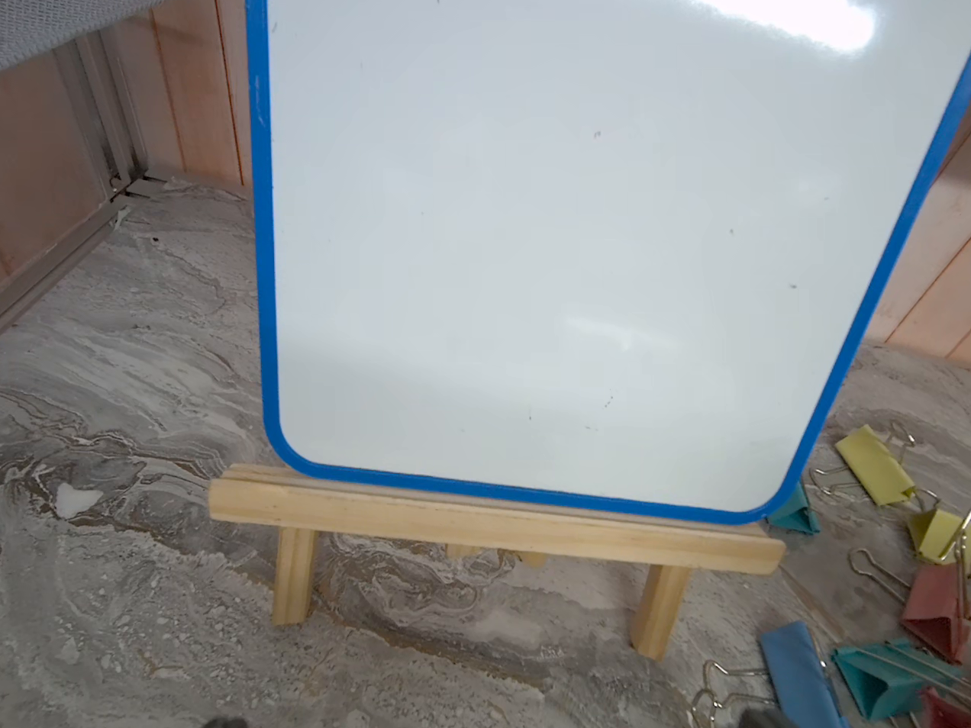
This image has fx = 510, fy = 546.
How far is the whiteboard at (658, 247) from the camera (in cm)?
16.5
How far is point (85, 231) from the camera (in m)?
0.389
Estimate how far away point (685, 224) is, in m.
0.168
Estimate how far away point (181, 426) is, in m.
0.291
